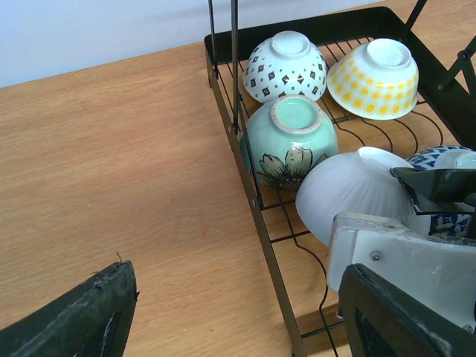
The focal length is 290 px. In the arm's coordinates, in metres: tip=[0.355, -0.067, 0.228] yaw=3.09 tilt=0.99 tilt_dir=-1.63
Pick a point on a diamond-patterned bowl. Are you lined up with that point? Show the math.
Diamond-patterned bowl: at (285, 67)
Spot straight below the gripper: (236, 326)
Offset right in the picture ≈ 0.057 m
Offset up in the picture ≈ 0.277 m
Picture right, in the arm's axes = (cos(yaw), sin(yaw)) = (cos(3.09), sin(3.09)) = (-0.999, 0.052)
Picture up, in the arm's axes = (-sin(yaw), cos(yaw)) = (-0.052, -0.999)
Move = offset right × picture right + offset up × picture up = 0.057 × (-0.999, 0.052) + 0.277 × (-0.052, -0.999) = (-0.071, -0.274) m
New position = tip + move = (0.355, -0.067) + (-0.071, -0.274) = (0.284, -0.341) m
Length of the move = √((-0.071)² + (-0.274)²) = 0.283 m
Lined up (within 0.02 m)? 0.283 ≥ 0.02, so no
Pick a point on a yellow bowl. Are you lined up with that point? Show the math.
Yellow bowl: at (373, 68)
Spot straight below the gripper: (236, 326)
Offset right in the picture ≈ 0.164 m
Offset up in the picture ≈ 0.277 m
Picture right, in the arm's axes = (cos(yaw), sin(yaw)) = (cos(3.09), sin(3.09)) = (-0.999, 0.052)
Picture up, in the arm's axes = (-sin(yaw), cos(yaw)) = (-0.052, -0.999)
Move = offset right × picture right + offset up × picture up = 0.164 × (-0.999, 0.052) + 0.277 × (-0.052, -0.999) = (-0.178, -0.268) m
New position = tip + move = (0.355, -0.067) + (-0.178, -0.268) = (0.177, -0.335) m
Length of the move = √((-0.178)² + (-0.268)²) = 0.322 m
Lined up (within 0.02 m)? 0.322 ≥ 0.02, so no
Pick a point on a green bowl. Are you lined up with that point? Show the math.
Green bowl: at (290, 137)
Spot straight below the gripper: (236, 326)
Offset right in the picture ≈ 0.053 m
Offset up in the picture ≈ 0.165 m
Picture right, in the arm's axes = (cos(yaw), sin(yaw)) = (cos(3.09), sin(3.09)) = (-0.999, 0.052)
Picture up, in the arm's axes = (-sin(yaw), cos(yaw)) = (-0.052, -0.999)
Move = offset right × picture right + offset up × picture up = 0.053 × (-0.999, 0.052) + 0.165 × (-0.052, -0.999) = (-0.062, -0.162) m
New position = tip + move = (0.355, -0.067) + (-0.062, -0.162) = (0.293, -0.229) m
Length of the move = √((-0.062)² + (-0.162)²) = 0.173 m
Lined up (within 0.02 m)? 0.173 ≥ 0.02, so no
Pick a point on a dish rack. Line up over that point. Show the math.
Dish rack: at (260, 224)
Spot straight below the gripper: (236, 326)
Offset right in the picture ≈ 0.023 m
Offset up in the picture ≈ 0.087 m
Picture right, in the arm's axes = (cos(yaw), sin(yaw)) = (cos(3.09), sin(3.09)) = (-0.999, 0.052)
Picture up, in the arm's axes = (-sin(yaw), cos(yaw)) = (-0.052, -0.999)
Move = offset right × picture right + offset up × picture up = 0.023 × (-0.999, 0.052) + 0.087 × (-0.052, -0.999) = (-0.028, -0.086) m
New position = tip + move = (0.355, -0.067) + (-0.028, -0.086) = (0.327, -0.153) m
Length of the move = √((-0.028)² + (-0.086)²) = 0.090 m
Lined up before the move (within 0.02 m)? 0.090 ≥ 0.02, so no
